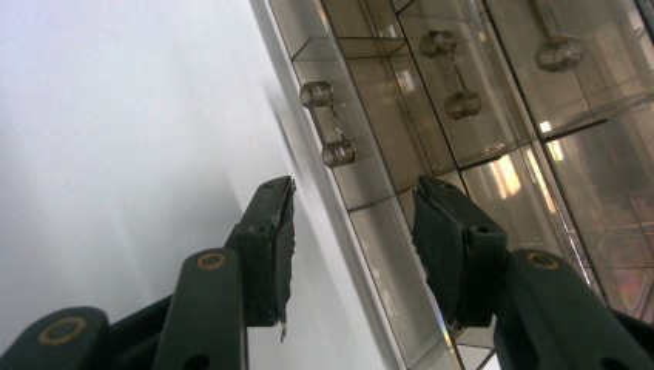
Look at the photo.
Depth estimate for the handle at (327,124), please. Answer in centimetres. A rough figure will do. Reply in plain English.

The handle at (327,124) lies at roughly 16 cm from the camera.

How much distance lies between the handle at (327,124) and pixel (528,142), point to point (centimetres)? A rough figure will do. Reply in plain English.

The vector from the handle at (327,124) to pixel (528,142) has a length of 8 cm.

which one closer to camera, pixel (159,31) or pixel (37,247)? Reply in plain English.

Of pixel (159,31) and pixel (37,247), the lower depth value goes to pixel (37,247).

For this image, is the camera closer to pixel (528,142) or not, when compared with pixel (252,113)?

Yes.

